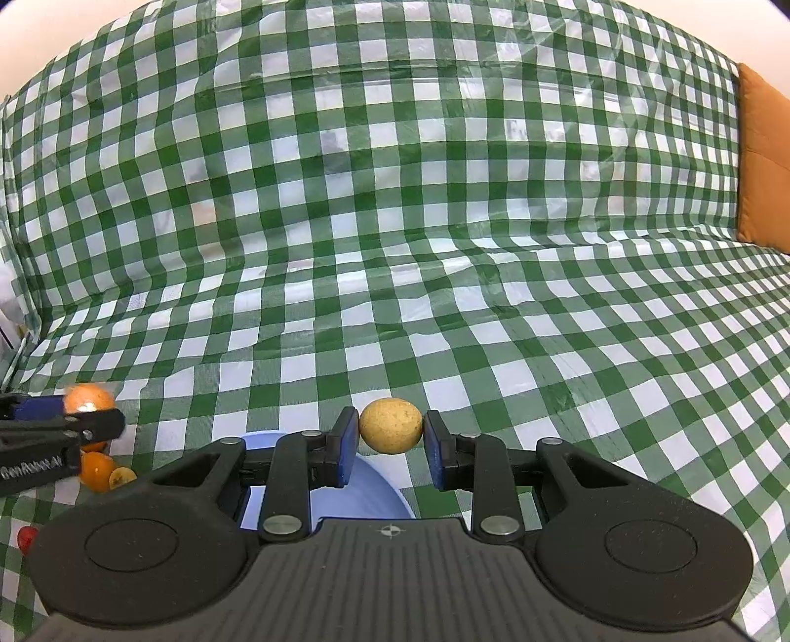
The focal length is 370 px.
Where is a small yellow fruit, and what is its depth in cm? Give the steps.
Pixel: (390, 424)
Endpoints: (390, 397), (390, 454)
Span in the image = 454 - 397 = 57 px
Physical span ~ 2.3 cm
Depth = focal length * physical span / span in the image = 370 * 2.3 / 57 = 14.9 cm
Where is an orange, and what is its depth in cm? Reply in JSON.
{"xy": [97, 464], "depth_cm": 22.7}
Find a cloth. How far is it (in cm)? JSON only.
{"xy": [267, 215], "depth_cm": 44.8}
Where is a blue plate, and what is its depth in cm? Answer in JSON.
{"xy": [369, 496], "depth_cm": 22.9}
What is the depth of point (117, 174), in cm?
36.2
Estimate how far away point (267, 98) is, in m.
0.376
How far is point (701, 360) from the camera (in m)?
0.310
